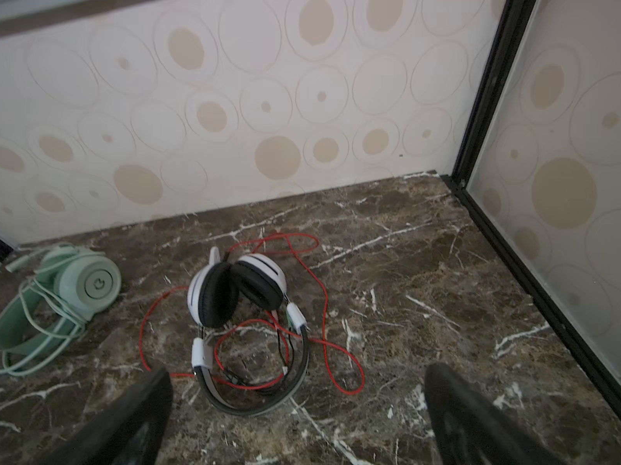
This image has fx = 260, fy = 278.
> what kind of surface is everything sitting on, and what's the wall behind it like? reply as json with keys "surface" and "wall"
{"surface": "dark brown marble-look with pale veins", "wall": "white with a beige circle pattern"}
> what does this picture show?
two pairs of headphones with their cables lying on a dark marbled surface in front of a circle-patterned wall, with dark blurry gripper fingers at the bottom edge.
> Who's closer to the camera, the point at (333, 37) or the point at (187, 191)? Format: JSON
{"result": "point at (333, 37)"}
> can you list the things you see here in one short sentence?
there's a white and black pair of headphones, a red cable, and a mint green pair of headphones with a pale cord.
